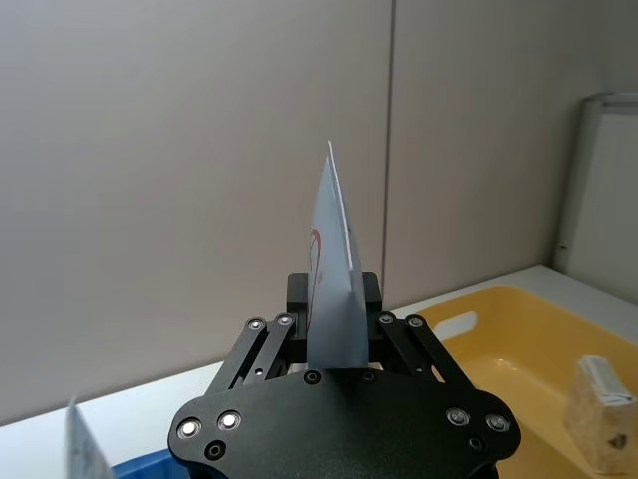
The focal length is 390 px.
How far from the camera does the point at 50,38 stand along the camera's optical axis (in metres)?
0.373

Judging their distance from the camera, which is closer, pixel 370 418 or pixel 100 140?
pixel 370 418

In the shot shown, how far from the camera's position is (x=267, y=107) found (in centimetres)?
48.5

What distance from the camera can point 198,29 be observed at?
0.424 metres

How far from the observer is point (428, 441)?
104 mm

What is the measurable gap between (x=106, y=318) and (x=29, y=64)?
0.283 meters

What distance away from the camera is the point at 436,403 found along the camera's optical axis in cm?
11.5

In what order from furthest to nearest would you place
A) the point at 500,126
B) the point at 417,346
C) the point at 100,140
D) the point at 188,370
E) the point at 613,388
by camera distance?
the point at 500,126 → the point at 188,370 → the point at 100,140 → the point at 613,388 → the point at 417,346

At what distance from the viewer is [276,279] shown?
1.904ft

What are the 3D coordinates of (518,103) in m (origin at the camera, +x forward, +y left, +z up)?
(0.693, -0.358, 0.245)

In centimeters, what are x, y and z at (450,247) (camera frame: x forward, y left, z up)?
(76.7, -25.8, -1.4)

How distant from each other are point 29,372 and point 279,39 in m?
0.491

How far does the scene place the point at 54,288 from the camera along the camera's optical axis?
1.433 ft

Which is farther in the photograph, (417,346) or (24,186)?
(24,186)

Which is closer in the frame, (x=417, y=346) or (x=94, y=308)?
(x=417, y=346)

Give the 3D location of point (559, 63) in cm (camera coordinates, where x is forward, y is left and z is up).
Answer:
(70.1, -43.7, 32.0)

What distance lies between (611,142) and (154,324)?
2.866 feet

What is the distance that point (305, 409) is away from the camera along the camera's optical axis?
0.373ft

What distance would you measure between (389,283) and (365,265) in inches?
3.17

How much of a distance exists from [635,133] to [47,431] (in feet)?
3.396

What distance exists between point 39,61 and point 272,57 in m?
0.239

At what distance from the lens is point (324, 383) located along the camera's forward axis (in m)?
0.123

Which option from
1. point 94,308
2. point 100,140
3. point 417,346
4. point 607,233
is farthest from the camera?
point 607,233
